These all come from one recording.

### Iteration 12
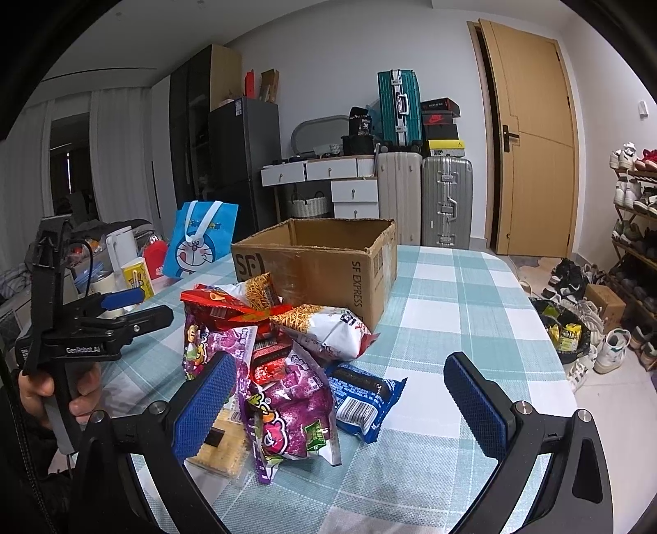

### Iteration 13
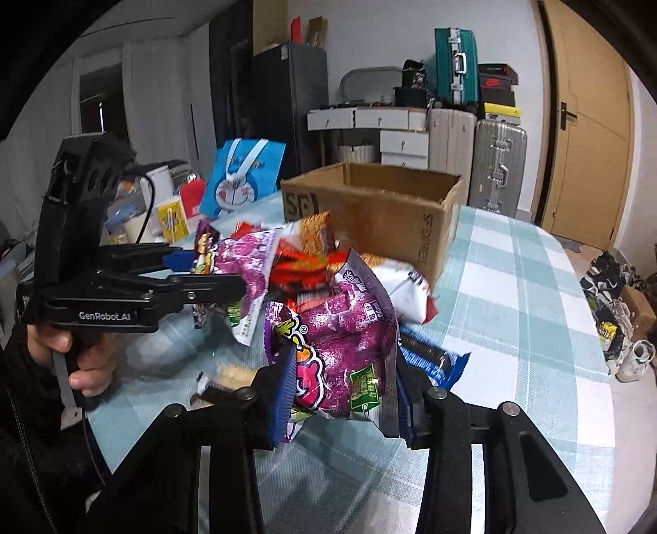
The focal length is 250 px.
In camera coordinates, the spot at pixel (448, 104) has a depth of 61.6 in.
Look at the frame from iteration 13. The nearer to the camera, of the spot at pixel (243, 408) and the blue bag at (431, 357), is the spot at pixel (243, 408).
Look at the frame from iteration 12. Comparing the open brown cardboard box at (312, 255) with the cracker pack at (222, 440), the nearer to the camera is the cracker pack.
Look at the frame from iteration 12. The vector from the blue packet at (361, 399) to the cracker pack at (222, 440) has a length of 4.6 in.
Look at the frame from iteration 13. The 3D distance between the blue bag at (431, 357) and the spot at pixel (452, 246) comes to 10.1 in.
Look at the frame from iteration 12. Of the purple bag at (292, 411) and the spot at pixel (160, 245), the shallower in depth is the purple bag at (292, 411).
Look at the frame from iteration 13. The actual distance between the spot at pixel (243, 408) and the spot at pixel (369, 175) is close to 16.1 in.
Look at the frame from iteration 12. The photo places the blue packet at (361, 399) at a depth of 7.4 in.
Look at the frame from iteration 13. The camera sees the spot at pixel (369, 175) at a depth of 15.8 in.
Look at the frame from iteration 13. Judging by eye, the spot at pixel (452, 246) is 14.7 in from the camera.
